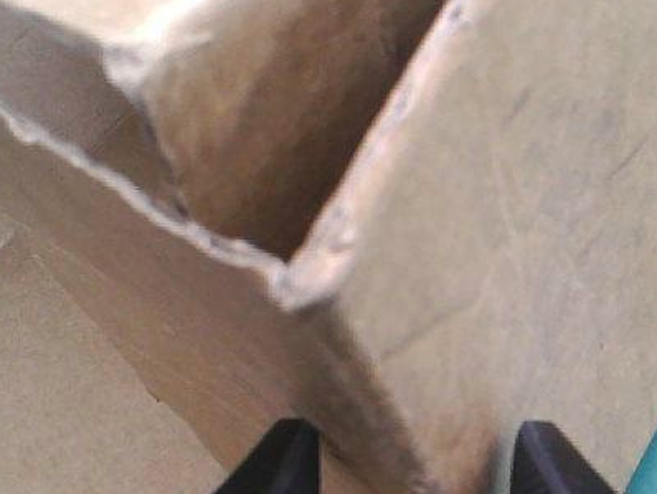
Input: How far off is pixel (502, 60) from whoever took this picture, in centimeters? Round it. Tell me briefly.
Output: The camera is separated from pixel (502, 60) by 9 cm.
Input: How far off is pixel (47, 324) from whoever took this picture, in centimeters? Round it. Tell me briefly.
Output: The camera is separated from pixel (47, 324) by 36 cm.
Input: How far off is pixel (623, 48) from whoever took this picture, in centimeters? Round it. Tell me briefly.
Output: The camera is separated from pixel (623, 48) by 12 cm.
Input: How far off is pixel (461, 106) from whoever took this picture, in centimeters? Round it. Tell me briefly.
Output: The camera is separated from pixel (461, 106) by 9 cm.
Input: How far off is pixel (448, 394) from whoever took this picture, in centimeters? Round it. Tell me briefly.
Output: The camera is separated from pixel (448, 394) by 11 cm.
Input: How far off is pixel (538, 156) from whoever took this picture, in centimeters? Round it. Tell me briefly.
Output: The camera is separated from pixel (538, 156) by 11 cm.
